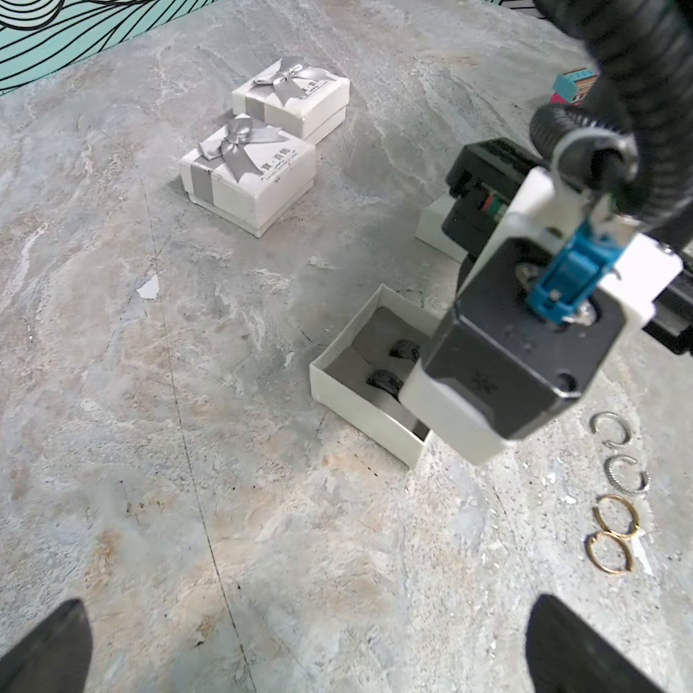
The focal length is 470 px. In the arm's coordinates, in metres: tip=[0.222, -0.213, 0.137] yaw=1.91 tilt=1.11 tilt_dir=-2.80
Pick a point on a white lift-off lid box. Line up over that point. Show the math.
White lift-off lid box: at (333, 393)
Where the gripper would land: (312, 664)
Gap right in the image: about 0.012 m
Gap up in the image: about 0.118 m
Image right, in the arm's axes = (cos(yaw), sin(yaw)) = (cos(1.91), sin(1.91)) = (-0.333, 0.943)
Image up, in the arm's axes = (-sin(yaw), cos(yaw)) = (-0.943, -0.333)
Move = gap right * image right + gap up * image up = 0.012 * (-0.333, 0.943) + 0.118 * (-0.943, -0.333) = (-0.115, -0.028) m
Goal = tip + move = (0.222, -0.213) + (-0.115, -0.028) = (0.107, -0.241) m
Length of the move = sqrt((-0.115)^2 + (-0.028)^2) = 0.118 m
Lined up before moving (within 0.02 m)? 0.118 >= 0.02, so no
